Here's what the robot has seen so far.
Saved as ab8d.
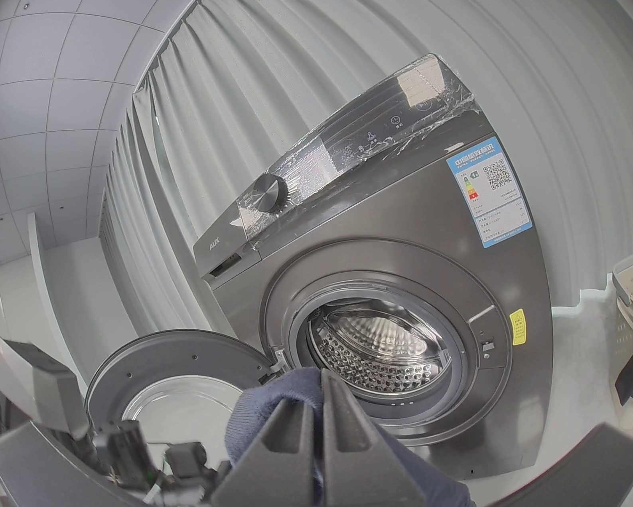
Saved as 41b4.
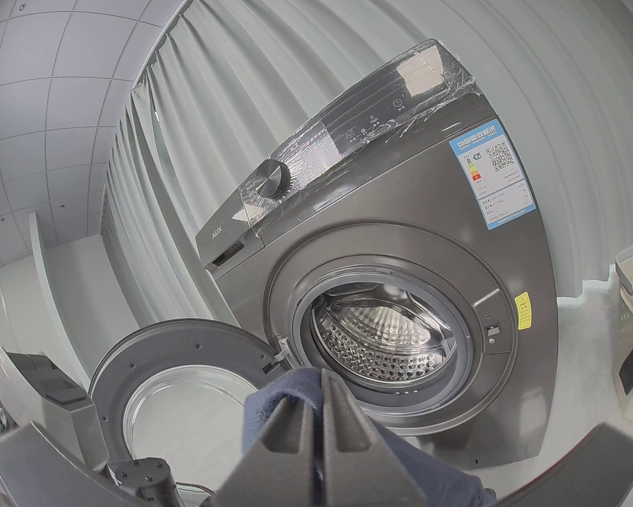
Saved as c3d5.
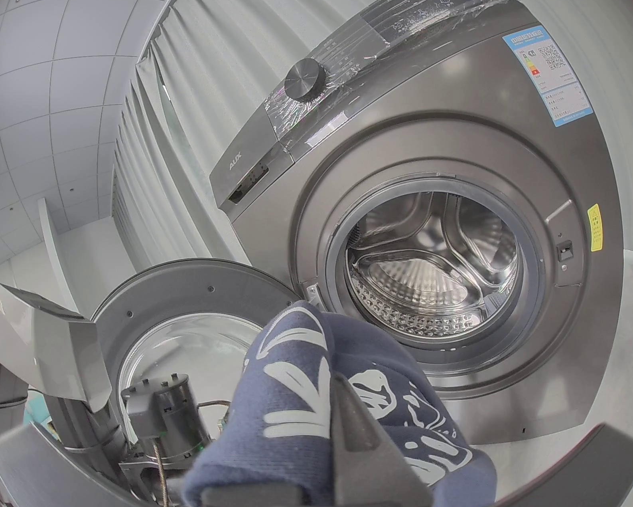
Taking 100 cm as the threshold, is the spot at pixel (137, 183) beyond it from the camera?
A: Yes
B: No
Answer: A: Yes
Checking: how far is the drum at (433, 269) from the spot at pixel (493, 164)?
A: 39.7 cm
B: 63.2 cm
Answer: A: 39.7 cm
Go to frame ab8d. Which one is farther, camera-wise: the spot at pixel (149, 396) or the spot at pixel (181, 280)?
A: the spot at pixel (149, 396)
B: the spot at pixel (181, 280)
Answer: B: the spot at pixel (181, 280)
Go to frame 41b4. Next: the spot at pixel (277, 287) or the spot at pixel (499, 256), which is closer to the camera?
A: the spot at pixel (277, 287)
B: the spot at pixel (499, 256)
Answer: B: the spot at pixel (499, 256)
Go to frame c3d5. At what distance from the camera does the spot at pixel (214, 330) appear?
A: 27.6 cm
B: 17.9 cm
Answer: A: 27.6 cm
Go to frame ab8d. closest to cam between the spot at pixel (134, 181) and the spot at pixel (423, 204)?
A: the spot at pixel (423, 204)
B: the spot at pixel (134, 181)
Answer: A: the spot at pixel (423, 204)
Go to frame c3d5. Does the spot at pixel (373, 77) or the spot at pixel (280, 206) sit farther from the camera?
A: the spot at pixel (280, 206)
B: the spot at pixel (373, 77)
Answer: A: the spot at pixel (280, 206)
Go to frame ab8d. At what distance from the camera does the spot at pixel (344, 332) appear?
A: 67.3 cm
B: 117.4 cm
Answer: A: 67.3 cm
